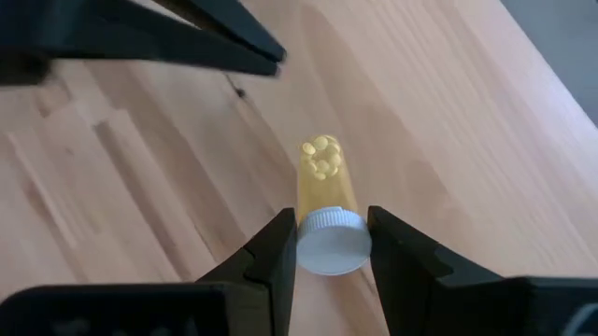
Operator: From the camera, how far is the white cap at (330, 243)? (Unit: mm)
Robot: 95 millimetres
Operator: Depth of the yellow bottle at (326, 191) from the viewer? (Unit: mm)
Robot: 117 millimetres
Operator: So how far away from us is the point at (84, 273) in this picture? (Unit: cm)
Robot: 34.1 centimetres
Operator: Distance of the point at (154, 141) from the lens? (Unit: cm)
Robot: 35.8 centimetres
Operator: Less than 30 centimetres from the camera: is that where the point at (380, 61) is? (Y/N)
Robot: Y
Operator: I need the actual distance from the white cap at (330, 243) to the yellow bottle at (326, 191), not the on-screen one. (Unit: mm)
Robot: 27 millimetres
